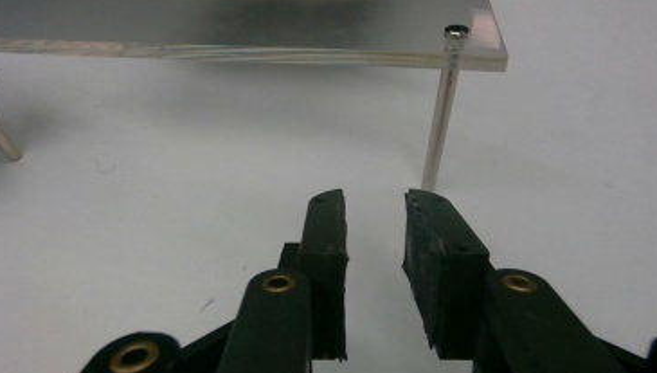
**Give me the depth of point <164, 4>. Roughly is fine.**
0.17 meters

**In this image, which is closer: point <632, 63> or point <135, 53>?**
point <135, 53>

**Find the depth of point <103, 125>. Roughly is fine.**
0.22 meters

**how far apart point <629, 78> and point <427, 110>
Roughly is fine.**
0.11 meters

**is point <609, 287> more distant from the lens than point <629, 78>
Write 1 for yes and 0 for no.**
0

**How far is point <427, 110> from me, looking through this camera? Roughly is fine.**
0.21 meters

